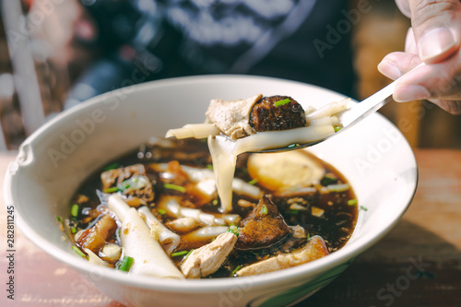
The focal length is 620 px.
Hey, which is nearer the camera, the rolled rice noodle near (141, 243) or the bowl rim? It's the bowl rim.
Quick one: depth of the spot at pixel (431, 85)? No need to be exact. 29 cm.
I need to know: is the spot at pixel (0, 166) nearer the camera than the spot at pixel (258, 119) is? No.
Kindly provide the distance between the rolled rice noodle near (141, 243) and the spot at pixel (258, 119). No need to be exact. approx 9 cm
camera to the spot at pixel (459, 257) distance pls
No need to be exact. Roughly 32 cm from the viewpoint.
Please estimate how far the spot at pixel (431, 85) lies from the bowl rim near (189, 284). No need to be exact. My estimate is 14 cm.
